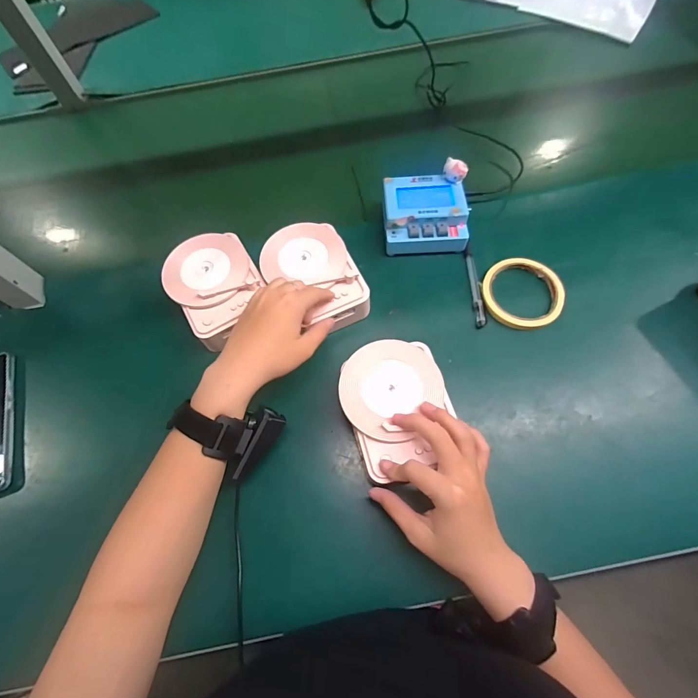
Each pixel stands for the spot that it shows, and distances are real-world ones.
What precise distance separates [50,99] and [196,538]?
2.809 feet

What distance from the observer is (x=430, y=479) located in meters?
0.30

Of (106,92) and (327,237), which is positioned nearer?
(327,237)

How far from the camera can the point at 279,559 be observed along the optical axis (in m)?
0.35

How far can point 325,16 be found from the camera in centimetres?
79.3

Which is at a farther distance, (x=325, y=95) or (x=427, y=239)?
(x=325, y=95)

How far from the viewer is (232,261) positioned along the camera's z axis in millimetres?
428

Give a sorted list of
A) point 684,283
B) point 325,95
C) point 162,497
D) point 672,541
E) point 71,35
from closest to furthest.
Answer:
point 162,497
point 672,541
point 684,283
point 325,95
point 71,35

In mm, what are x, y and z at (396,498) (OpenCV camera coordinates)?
(41, 130, 322)

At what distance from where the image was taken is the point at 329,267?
1.388 ft

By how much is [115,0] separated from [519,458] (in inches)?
48.82

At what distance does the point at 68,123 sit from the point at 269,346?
2.276ft

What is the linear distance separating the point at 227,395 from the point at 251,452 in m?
0.07

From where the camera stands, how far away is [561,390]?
1.326ft

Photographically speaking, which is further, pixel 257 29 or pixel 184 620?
pixel 257 29

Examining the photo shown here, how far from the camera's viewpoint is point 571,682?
0.863 feet

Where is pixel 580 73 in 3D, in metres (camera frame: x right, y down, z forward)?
(0.418, -0.499, 0.656)

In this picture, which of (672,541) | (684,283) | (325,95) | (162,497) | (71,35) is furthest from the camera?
(71,35)

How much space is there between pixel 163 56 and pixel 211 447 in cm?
87.0

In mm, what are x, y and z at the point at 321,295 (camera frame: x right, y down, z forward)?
(-29, -56, 371)

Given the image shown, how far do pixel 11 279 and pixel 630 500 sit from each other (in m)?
0.72

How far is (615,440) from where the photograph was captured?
37.3cm

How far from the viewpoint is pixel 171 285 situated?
415mm
